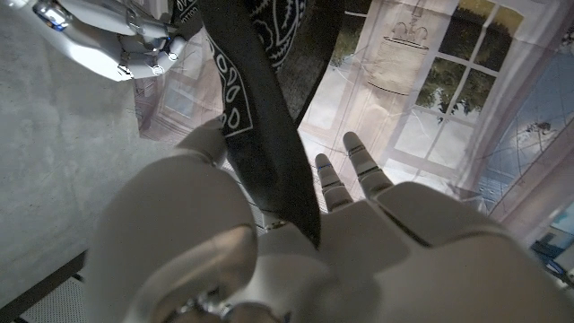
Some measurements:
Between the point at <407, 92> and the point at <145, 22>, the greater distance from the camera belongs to the point at <407, 92>.
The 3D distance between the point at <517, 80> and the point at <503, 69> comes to 2.1 inches.
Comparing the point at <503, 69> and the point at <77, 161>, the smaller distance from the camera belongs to the point at <503, 69>.
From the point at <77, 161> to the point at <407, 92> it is 52.3 inches.
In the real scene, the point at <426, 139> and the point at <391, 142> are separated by 3.4 inches, point to point.
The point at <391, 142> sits 22.7 inches from the camera.
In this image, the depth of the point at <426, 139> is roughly 21.7 inches.
